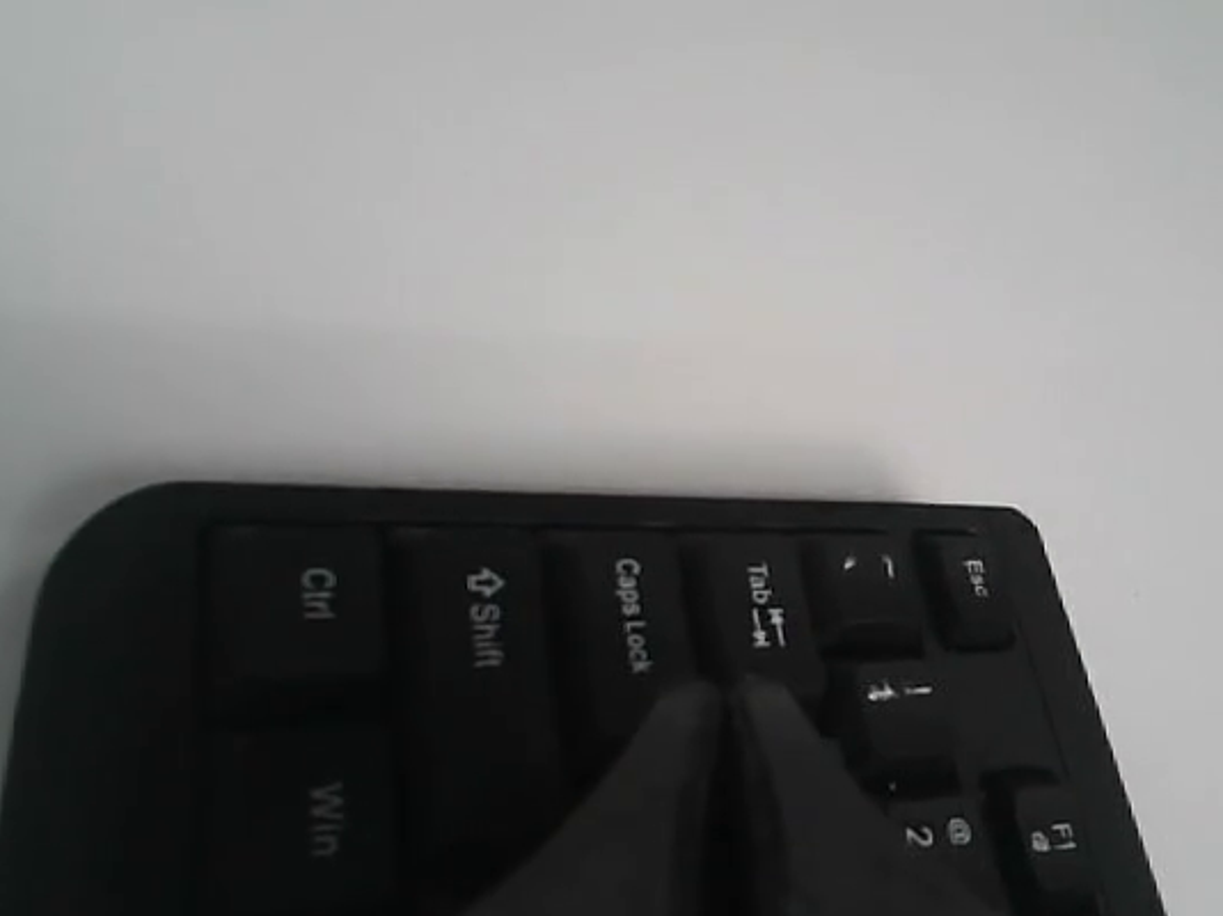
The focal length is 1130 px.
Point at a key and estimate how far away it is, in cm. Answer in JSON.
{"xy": [864, 601], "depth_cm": 15.9}
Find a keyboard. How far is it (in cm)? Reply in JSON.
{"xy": [314, 708], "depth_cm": 12.3}
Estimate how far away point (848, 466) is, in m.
0.200
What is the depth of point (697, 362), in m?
0.194
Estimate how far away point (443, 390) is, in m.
0.168
